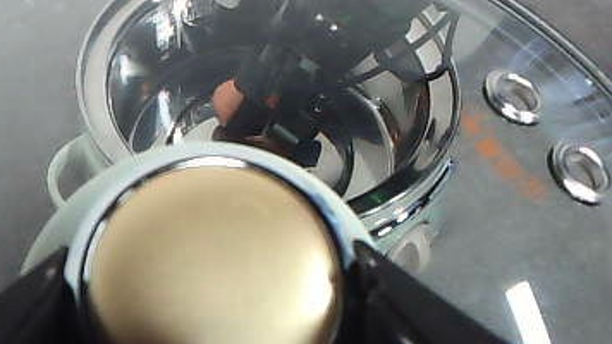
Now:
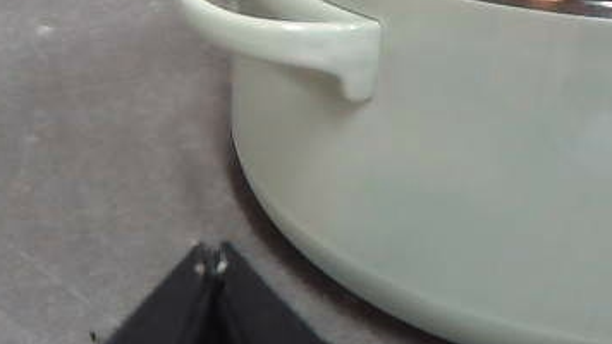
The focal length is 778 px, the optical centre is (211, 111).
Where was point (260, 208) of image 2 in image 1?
hidden
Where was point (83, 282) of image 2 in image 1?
hidden
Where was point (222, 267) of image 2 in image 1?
on the gripper
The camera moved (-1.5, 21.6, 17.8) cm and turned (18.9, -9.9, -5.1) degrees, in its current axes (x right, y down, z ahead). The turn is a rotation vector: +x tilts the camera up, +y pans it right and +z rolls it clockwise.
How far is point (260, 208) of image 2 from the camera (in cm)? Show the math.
Match in image 1: hidden, so can't triangulate
Estimated depth ≈ 32.9 cm
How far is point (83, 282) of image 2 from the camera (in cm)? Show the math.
Match in image 1: hidden, so can't triangulate
Estimated depth ≈ 29.6 cm
